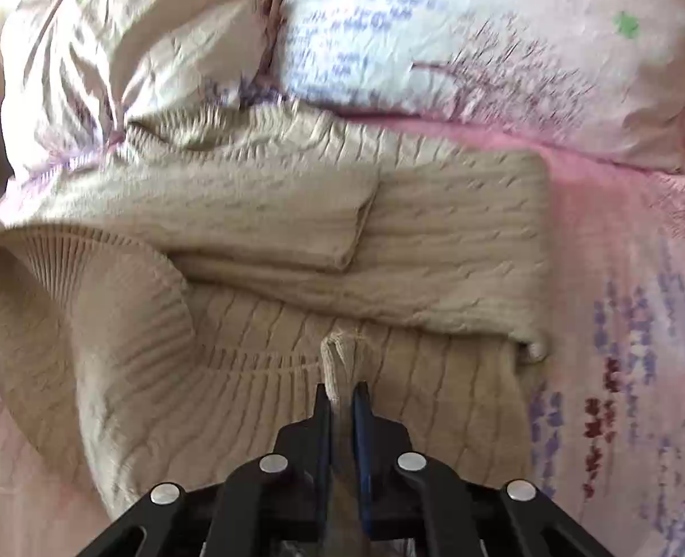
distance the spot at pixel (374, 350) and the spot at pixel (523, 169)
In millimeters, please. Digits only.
142
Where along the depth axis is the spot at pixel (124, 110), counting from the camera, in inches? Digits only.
11.8
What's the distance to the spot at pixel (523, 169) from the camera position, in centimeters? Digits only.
18.7
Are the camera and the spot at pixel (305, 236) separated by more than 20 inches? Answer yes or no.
No.
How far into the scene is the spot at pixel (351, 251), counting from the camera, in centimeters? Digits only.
17.9
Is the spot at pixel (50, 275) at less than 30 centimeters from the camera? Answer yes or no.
Yes.
